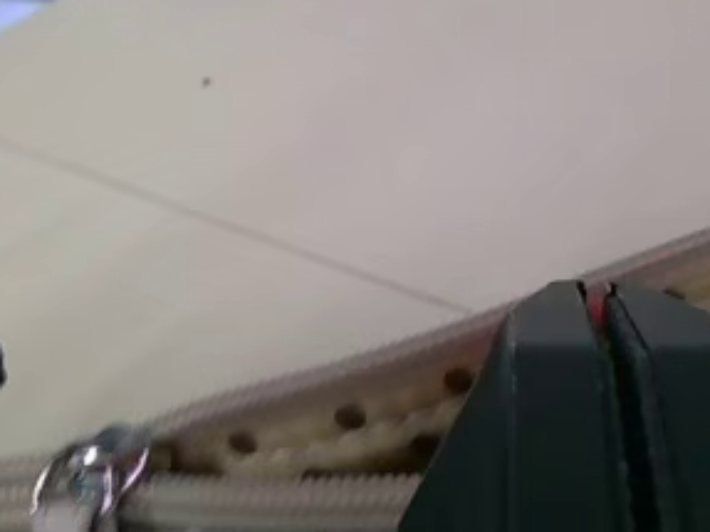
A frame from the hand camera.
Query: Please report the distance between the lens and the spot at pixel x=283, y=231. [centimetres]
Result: Roughly 39.7 centimetres.
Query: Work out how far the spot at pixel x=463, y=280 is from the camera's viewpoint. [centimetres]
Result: The depth is 34.1 centimetres.
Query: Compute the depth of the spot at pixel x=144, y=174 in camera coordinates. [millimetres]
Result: 467 millimetres.
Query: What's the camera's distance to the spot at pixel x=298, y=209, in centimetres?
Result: It's 40.6 centimetres away.
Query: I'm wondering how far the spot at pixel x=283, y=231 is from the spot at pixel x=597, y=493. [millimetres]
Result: Approximately 337 millimetres.
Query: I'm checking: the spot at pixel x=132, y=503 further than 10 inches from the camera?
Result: Nope.
